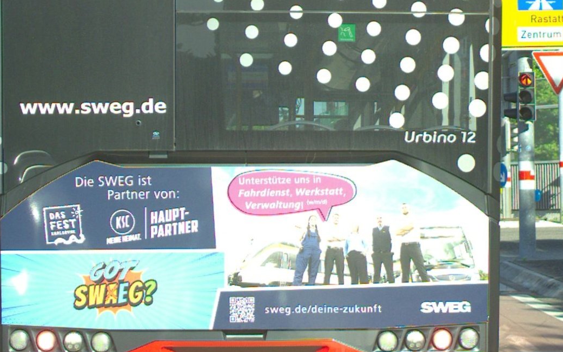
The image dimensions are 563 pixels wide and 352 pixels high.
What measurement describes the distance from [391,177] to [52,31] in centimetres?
181

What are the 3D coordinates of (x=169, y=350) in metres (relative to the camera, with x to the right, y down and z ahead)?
(-0.55, 0.85, 9.07)

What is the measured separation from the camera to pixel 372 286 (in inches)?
357

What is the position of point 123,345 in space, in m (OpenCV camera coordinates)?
(-0.78, 0.83, 9.14)

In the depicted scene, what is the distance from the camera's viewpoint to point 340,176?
9083 mm

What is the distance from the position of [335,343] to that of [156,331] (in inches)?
34.5

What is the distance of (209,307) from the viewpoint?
29.6 ft

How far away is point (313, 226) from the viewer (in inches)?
356

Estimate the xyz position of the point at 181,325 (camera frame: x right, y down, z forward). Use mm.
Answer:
(-490, 726, 9073)

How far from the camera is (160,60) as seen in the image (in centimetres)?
903

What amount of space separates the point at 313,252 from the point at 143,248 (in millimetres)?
836

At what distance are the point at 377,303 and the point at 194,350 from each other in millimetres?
928

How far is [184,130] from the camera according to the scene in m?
9.05

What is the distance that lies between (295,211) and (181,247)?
72 centimetres

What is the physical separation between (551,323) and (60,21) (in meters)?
10.9

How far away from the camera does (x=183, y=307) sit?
29.6 ft

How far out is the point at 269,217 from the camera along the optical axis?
9.47 meters

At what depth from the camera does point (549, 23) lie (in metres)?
30.7
